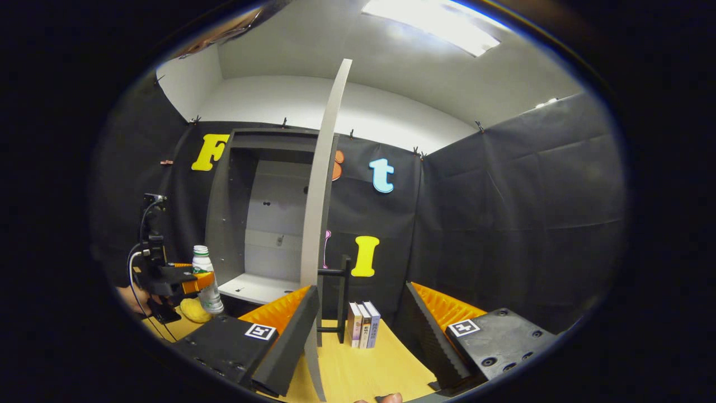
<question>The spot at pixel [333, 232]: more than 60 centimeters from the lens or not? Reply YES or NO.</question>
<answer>YES</answer>
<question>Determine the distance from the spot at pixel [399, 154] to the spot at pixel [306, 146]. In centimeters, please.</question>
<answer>~95.1 centimeters</answer>
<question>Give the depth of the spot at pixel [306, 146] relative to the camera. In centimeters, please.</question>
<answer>~65.9 centimeters</answer>
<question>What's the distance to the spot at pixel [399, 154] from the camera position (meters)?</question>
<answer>~1.408 meters</answer>
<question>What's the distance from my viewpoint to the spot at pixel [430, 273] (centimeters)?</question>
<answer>~110.9 centimeters</answer>
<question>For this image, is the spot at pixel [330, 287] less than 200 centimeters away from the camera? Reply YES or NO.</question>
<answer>YES</answer>
